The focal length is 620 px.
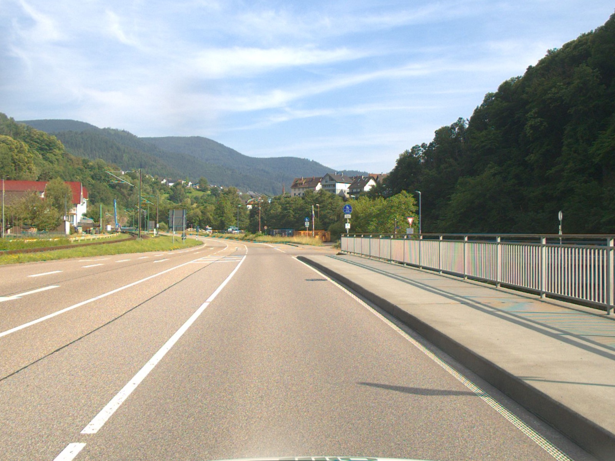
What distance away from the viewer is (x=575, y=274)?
435 inches

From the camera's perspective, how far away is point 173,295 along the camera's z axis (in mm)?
14880

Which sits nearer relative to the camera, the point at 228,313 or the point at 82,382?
the point at 82,382

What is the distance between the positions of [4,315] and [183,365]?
5.49m

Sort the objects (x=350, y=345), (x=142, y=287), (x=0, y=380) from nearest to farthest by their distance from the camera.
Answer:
(x=0, y=380), (x=350, y=345), (x=142, y=287)

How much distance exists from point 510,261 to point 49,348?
10.0 m

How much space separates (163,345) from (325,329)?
8.98 ft

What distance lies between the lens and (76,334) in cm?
902

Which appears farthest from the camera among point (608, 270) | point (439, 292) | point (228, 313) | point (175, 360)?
point (439, 292)

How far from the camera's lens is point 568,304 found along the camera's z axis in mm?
10949

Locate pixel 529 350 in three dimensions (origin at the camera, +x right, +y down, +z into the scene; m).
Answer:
(2.47, 1.27, 6.98)

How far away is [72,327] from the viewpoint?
9643 millimetres

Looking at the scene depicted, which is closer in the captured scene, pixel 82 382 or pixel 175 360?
pixel 82 382

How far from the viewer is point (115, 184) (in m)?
65.2

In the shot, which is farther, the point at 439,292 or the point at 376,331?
the point at 439,292

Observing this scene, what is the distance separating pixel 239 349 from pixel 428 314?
3.61m

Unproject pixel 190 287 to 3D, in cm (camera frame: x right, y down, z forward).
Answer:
(-319, 149, 1687)

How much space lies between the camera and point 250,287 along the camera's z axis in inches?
673

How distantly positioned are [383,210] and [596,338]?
6792 cm

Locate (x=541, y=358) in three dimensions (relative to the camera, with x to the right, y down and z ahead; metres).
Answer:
(2.44, 1.27, 6.53)

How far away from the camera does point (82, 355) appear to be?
750 cm

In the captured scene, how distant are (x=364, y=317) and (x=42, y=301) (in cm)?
690

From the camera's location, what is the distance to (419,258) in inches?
871
